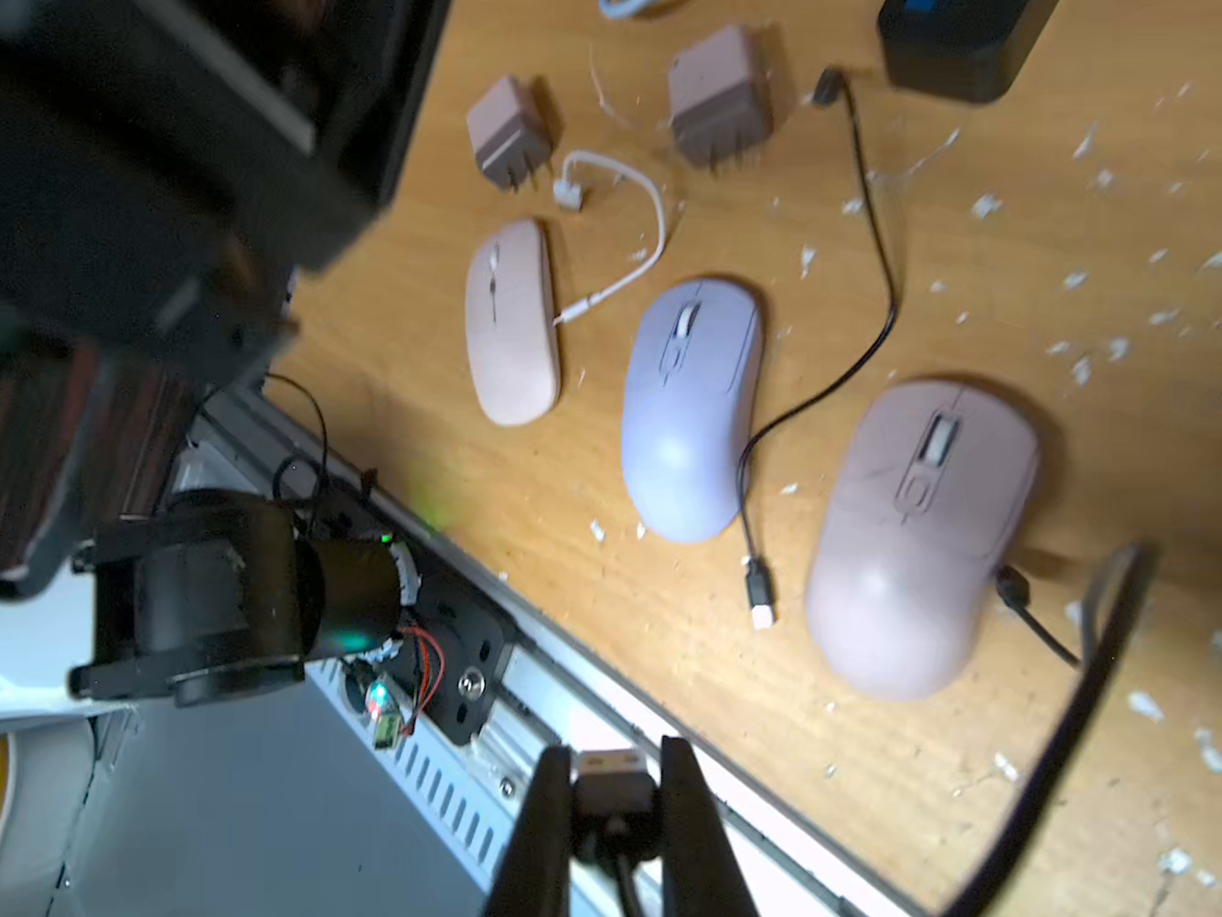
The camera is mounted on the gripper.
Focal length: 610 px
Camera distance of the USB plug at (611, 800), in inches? roughly 3.3 inches
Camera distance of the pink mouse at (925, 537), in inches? roughly 8.0 inches
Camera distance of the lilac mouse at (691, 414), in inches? roughly 10.1 inches
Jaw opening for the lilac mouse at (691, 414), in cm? roughly 5.5 centimetres
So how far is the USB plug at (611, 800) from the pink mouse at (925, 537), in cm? roughly 15.9 centimetres
